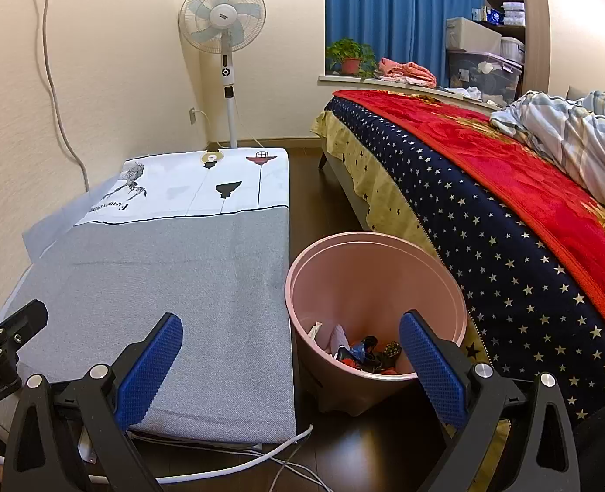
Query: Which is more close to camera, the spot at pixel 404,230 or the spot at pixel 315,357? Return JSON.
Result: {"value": "spot at pixel 315,357"}
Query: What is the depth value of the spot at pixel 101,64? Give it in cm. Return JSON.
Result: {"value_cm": 43.0}
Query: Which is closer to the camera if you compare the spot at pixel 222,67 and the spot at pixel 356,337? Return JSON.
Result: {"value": "spot at pixel 356,337"}
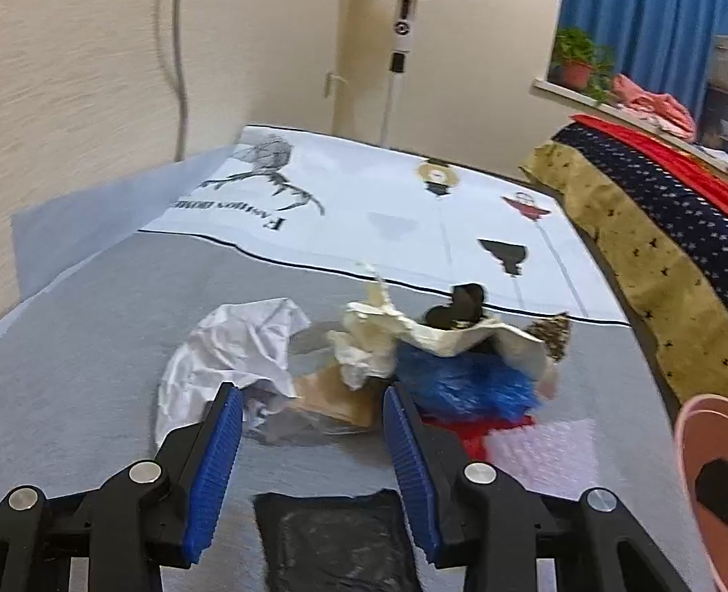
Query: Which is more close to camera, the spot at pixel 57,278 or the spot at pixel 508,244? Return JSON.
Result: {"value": "spot at pixel 57,278"}
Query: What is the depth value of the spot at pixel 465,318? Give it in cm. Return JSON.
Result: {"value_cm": 27.6}
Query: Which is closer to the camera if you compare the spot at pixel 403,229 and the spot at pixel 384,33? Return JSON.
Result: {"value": "spot at pixel 403,229"}
